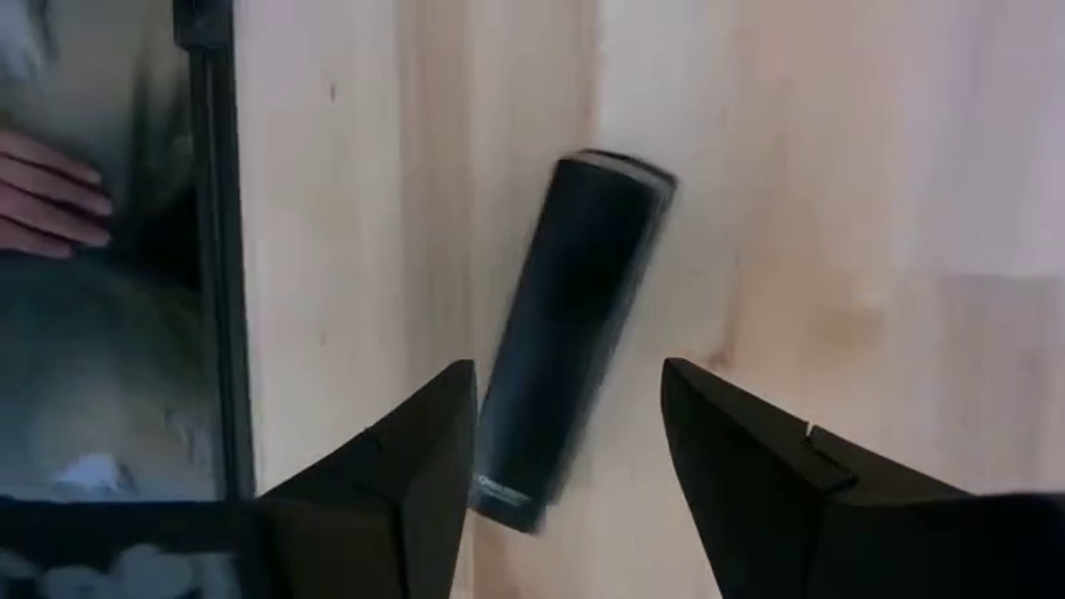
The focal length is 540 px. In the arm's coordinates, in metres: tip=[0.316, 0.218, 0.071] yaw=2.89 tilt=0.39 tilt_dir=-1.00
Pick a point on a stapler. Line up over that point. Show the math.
Stapler: pixel (573, 340)
Where the gripper would land: (624, 334)
Error right in the picture ≈ -0.015 m
Error up in the picture ≈ -0.002 m
Picture right, in the arm's axes = (cos(yaw), sin(yaw)) = (cos(2.89), sin(2.89)) = (-0.969, 0.249)
Picture up, in the arm's axes = (-sin(yaw), cos(yaw)) = (-0.249, -0.969)
Move = error right × picture right + error up × picture up = -0.015 × (-0.969, 0.249) + (-0.002) × (-0.249, -0.969) = (0.015, -0.002) m
Goal = tip + move = (0.316, 0.218) + (0.015, -0.002) = (0.331, 0.216) m
Distance to move = √(0.015² + (-0.002)²) = 0.015 m
Lined up before moving (within 0.02 m)? 0.015 < 0.02, so yes
